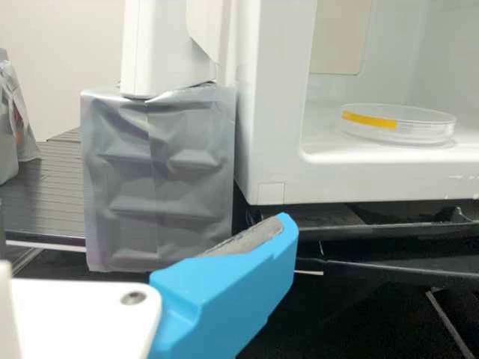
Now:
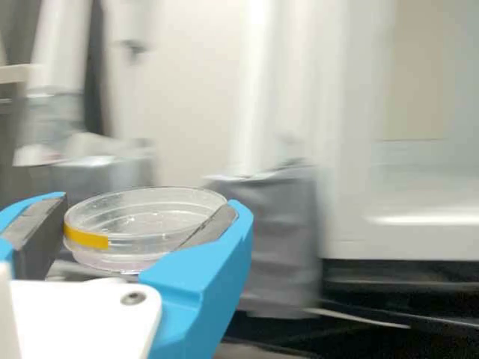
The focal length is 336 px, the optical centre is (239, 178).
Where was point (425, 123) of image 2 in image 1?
[344, 54]
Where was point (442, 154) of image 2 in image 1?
[357, 89]
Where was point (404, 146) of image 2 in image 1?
[322, 79]
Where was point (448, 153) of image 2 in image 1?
[363, 89]
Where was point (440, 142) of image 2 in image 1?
[356, 76]
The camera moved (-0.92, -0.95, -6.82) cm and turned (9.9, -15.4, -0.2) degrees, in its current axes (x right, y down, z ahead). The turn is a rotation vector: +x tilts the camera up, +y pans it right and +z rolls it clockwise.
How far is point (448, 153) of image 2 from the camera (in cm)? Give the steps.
In image 1: (363, 89)
Lens distortion: small
Corrected for the turn = (363, 89) rotated by (-9.9, 15.4, 0.2) degrees = (474, 141)
Parallax in x = 474 − 448 = 26 px
Pixels from centre = 474 − 239 = 235 px
Depth = (focal length × move right − pixels from centre × move ahead) ÷ parallax = (336 × (-0.92) − 235 × (-6.82)) ÷ 26 = (-309.12 − (-1602.7)) ÷ 26 = 1293.58 ÷ 26 = 49.8 cm
